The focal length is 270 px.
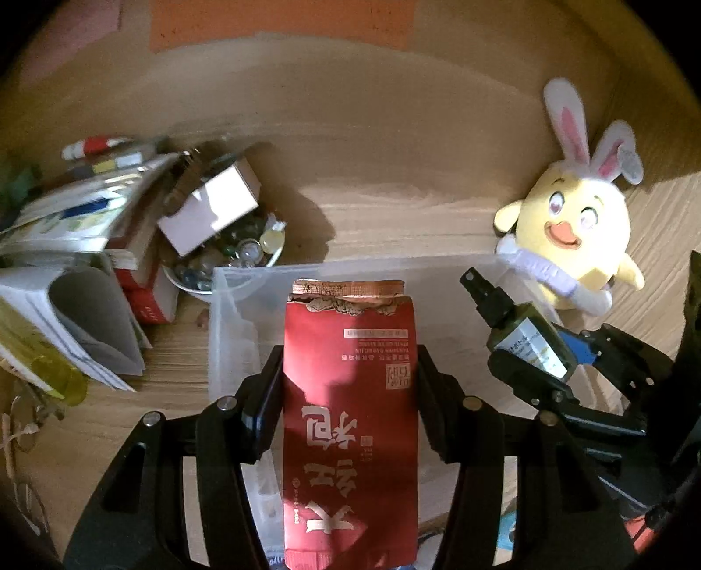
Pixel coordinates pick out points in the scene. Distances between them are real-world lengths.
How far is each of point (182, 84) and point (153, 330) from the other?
8.37 inches

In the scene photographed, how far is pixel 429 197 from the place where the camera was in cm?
28.7

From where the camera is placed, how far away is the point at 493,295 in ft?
0.480

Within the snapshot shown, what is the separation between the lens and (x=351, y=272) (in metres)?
0.177

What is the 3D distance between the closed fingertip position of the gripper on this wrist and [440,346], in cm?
13.3

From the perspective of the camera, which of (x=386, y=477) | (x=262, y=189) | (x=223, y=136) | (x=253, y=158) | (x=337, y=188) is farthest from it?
(x=337, y=188)

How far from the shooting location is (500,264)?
223 millimetres

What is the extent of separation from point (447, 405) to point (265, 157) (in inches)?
8.98

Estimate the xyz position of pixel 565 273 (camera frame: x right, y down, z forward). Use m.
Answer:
(0.221, -0.011, 0.212)

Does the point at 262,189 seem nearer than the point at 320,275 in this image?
No

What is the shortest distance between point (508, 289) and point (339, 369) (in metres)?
0.213

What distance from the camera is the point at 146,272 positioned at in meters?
0.158

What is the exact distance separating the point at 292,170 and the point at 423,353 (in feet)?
0.654

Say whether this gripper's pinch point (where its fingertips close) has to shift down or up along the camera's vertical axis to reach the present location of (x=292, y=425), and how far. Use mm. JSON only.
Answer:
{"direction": "down", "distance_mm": 17}

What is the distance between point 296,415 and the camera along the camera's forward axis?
9.0cm

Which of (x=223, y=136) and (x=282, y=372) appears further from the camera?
(x=223, y=136)

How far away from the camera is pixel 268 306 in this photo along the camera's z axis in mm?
191

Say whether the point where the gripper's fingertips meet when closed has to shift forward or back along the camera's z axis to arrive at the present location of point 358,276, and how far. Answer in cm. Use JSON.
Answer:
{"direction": "forward", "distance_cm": 5.0}

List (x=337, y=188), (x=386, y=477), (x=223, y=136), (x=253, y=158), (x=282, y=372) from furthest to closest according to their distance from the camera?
(x=337, y=188), (x=253, y=158), (x=223, y=136), (x=282, y=372), (x=386, y=477)

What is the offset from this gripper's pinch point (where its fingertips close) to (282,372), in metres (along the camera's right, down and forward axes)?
(-0.026, 0.000, -0.031)

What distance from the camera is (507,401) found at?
0.202 metres

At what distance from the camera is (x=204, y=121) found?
168 mm

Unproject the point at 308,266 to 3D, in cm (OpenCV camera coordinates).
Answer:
(-2.6, -1.1, 17.1)

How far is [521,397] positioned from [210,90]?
297 mm

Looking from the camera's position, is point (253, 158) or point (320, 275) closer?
point (320, 275)

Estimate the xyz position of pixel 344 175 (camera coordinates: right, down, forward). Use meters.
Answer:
(-0.006, -0.105, 0.245)

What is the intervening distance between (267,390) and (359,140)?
8.55 inches
